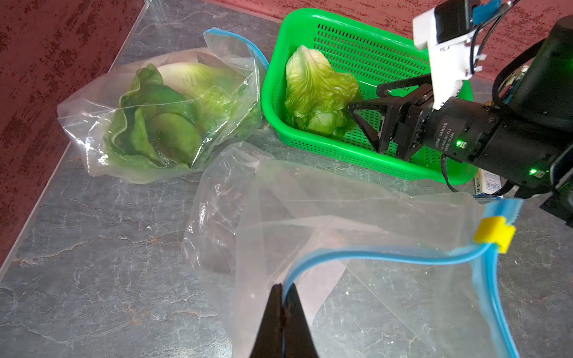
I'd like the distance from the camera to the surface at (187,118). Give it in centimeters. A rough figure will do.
The depth is 23 centimeters.
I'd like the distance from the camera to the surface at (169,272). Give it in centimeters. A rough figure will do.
The depth is 31 centimeters.
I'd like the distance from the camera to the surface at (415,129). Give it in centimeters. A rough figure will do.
The depth is 23 centimeters.
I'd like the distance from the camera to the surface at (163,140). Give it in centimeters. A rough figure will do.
The depth is 22 centimeters.
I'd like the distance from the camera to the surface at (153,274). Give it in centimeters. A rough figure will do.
The depth is 30 centimeters.
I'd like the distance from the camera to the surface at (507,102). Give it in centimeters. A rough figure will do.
The depth is 19 centimeters.
